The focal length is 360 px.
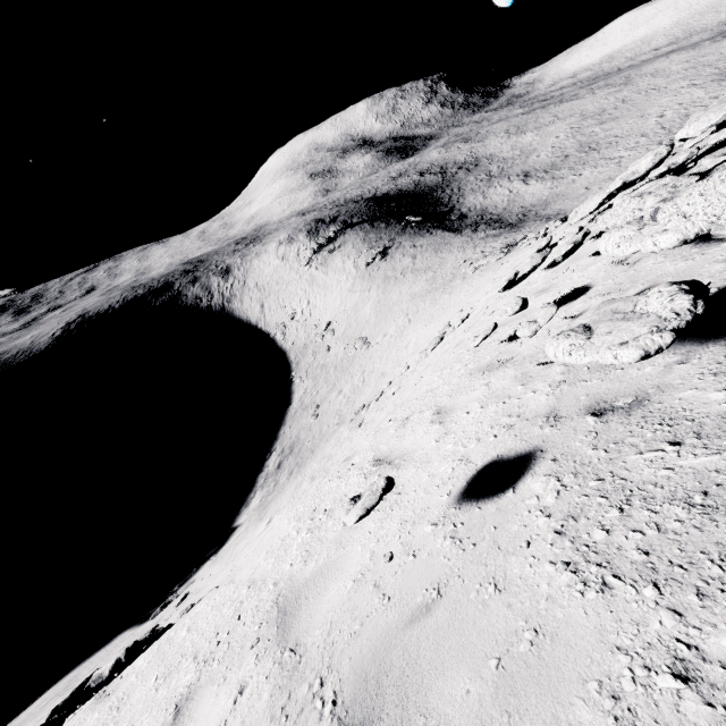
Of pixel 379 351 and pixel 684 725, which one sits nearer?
pixel 684 725

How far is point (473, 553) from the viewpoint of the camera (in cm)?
237

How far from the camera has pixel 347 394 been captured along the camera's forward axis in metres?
36.3

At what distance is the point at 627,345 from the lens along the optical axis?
87.8 inches

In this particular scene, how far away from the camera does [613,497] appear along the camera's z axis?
203cm

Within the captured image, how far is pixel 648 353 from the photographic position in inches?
85.1

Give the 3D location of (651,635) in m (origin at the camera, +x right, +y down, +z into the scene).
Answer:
(1.09, 1.03, 1.37)

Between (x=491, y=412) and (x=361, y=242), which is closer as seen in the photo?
(x=491, y=412)

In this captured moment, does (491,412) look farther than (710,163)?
No

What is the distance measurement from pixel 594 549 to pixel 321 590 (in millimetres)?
2327

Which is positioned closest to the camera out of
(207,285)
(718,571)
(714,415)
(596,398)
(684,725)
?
(684,725)

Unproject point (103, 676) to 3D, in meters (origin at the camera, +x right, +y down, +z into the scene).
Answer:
(-4.89, 5.91, 6.84)

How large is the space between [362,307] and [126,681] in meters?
47.7

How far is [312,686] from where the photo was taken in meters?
2.28

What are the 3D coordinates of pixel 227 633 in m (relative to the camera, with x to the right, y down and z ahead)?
(-1.37, 2.73, 3.66)

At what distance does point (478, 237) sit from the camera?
4681 centimetres

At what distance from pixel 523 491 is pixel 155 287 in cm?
8549

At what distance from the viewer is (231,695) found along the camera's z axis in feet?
8.91

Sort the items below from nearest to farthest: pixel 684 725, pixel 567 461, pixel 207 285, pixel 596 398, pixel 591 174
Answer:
pixel 684 725 → pixel 567 461 → pixel 596 398 → pixel 591 174 → pixel 207 285

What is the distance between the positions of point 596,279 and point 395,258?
163 ft

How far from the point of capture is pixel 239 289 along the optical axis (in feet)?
222

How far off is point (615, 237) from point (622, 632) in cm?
398

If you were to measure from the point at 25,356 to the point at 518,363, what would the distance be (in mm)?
83169
